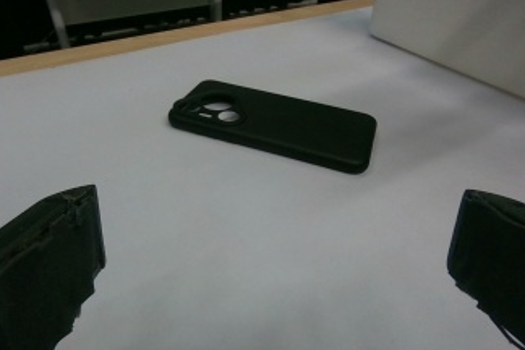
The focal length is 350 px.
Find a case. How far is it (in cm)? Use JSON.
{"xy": [281, 128], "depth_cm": 27.6}
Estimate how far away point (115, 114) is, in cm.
30.1
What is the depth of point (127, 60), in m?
0.381
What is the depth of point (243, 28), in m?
0.524
